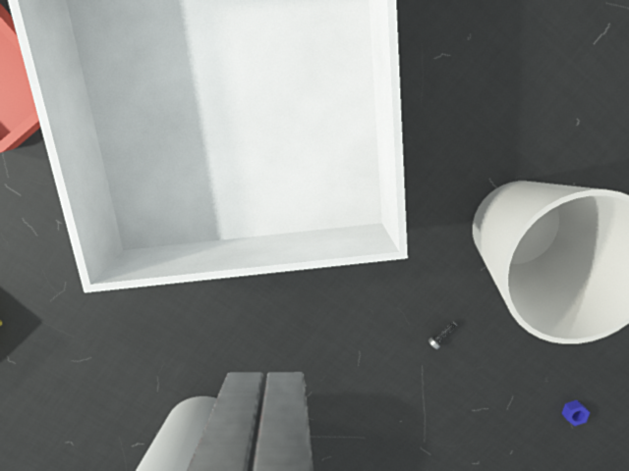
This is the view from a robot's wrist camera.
Going straight from the bin located at x=219, y=133 to the spot at pixel x=190, y=290 covers 4.6 in.
Going straight from the spot at pixel x=531, y=200 to the bolt located at x=442, y=336 covers 5.3 in.
Going straight from the cup located at x=558, y=257 to the nut located at x=578, y=416 covers 5.9 in.
Going straight from the spot at pixel x=409, y=334 to the spot at pixel x=120, y=470 covers 10.2 in.
Going straight from the spot at pixel x=466, y=322 to the spot at pixel x=426, y=277 covers 2.0 in.
In terms of distance to the camera, between the spot at pixel x=466, y=322 and the bin located at x=219, y=133 the larger belongs to the spot at pixel x=466, y=322.
Looking through the camera, the nut located at x=578, y=416 is about 16.2 in away.
From the camera's viewpoint, the closer of the cup located at x=558, y=257 and the spot at pixel x=120, y=470 is the cup located at x=558, y=257.
